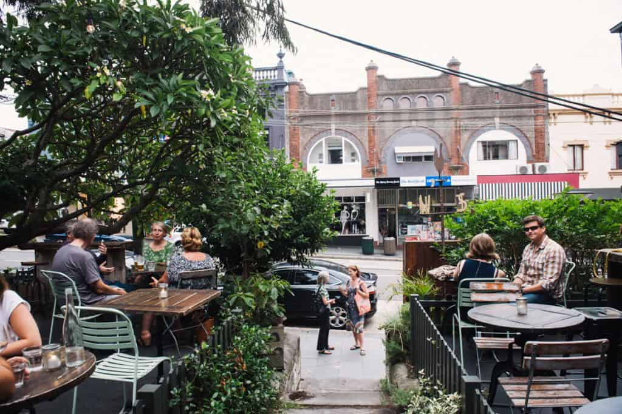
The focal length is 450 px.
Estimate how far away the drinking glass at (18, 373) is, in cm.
208.8
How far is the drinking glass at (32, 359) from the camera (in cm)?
229.1
